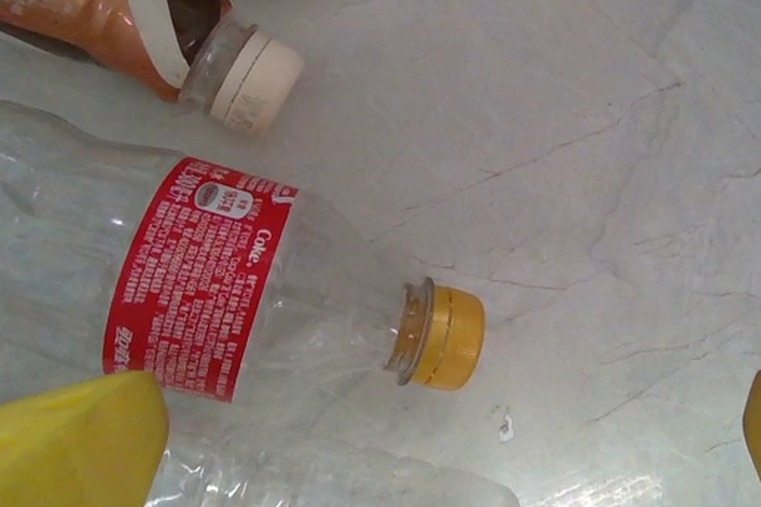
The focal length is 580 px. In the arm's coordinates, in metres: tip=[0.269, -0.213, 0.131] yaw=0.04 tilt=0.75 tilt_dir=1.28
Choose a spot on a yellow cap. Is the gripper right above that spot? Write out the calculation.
Yellow cap: at (444, 335)
Spot straight below the gripper: (375, 371)
Error right in the picture ≈ 0.018 m
Error up in the picture ≈ 0.010 m
Picture right, in the arm's axes = (cos(yaw), sin(yaw)) = (cos(0.04), sin(0.04)) = (0.999, 0.040)
Picture up, in the arm's axes = (-sin(yaw), cos(yaw)) = (-0.040, 0.999)
Move = error right × picture right + error up × picture up = 0.018 × (0.999, 0.040) + 0.010 × (-0.040, 0.999) = (0.018, 0.011) m
Goal = tip + move = (0.269, -0.213) + (0.018, 0.011) = (0.287, -0.202) m
Distance to move = √(0.018² + 0.011²) = 0.021 m
Lined up (within 0.02 m)? 0.021 ≥ 0.02, so no
